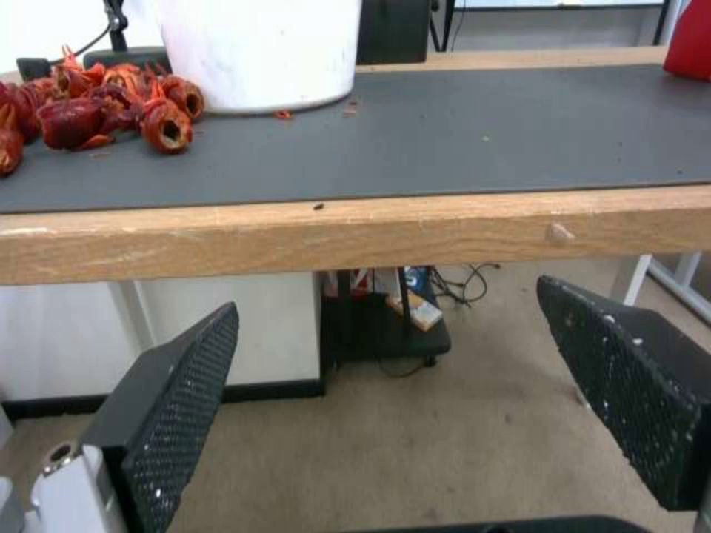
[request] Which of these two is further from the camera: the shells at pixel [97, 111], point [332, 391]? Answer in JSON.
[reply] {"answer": "point [332, 391]"}
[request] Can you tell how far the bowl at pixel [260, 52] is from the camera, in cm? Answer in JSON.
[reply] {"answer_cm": 30.9}
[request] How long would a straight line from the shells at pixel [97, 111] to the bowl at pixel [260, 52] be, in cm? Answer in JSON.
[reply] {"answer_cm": 12.9}
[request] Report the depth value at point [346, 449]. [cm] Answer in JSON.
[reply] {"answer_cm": 99.1}
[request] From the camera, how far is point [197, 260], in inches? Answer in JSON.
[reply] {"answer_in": 7.1}
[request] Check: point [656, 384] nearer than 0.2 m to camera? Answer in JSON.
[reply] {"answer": true}
